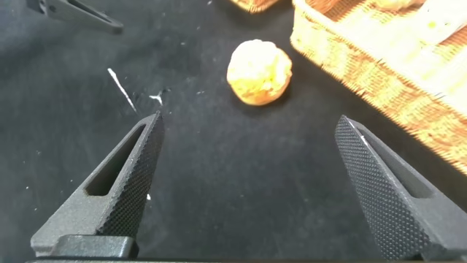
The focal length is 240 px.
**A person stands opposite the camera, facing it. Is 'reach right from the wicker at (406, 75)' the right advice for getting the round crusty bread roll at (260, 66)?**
Yes.

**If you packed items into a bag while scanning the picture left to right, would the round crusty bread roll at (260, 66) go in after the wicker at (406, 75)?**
No.

